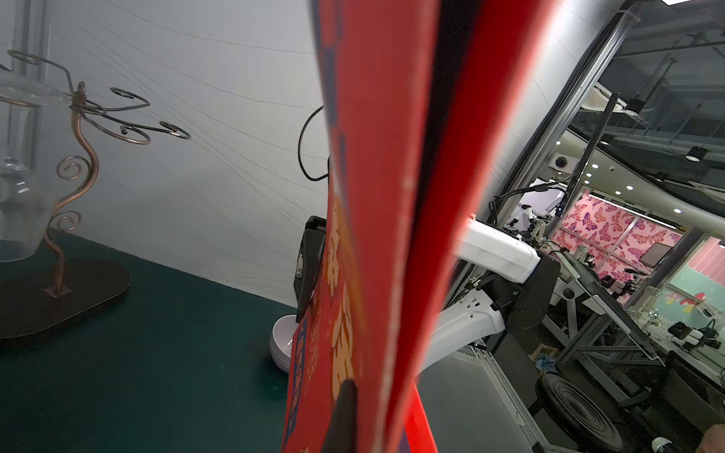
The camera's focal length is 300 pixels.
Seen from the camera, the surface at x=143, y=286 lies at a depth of 22.8 inches.
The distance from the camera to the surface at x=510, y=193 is 25.7 inches.
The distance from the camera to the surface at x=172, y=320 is 21.5 inches.
